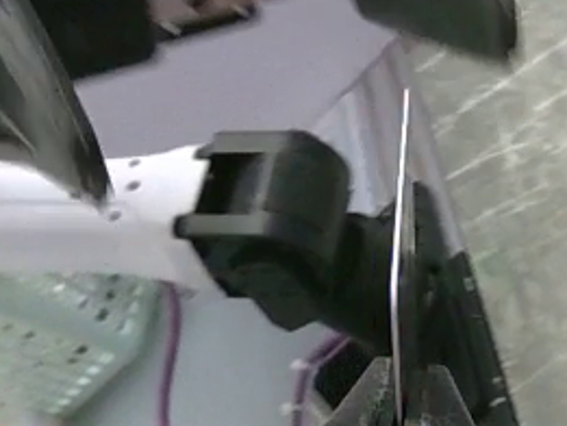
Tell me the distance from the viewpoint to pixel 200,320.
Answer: 789 mm
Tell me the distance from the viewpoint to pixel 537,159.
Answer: 490 mm
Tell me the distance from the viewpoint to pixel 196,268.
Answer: 438 mm
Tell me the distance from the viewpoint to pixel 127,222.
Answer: 432 mm
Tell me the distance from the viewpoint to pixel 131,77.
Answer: 742 mm
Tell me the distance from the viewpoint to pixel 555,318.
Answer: 414 mm
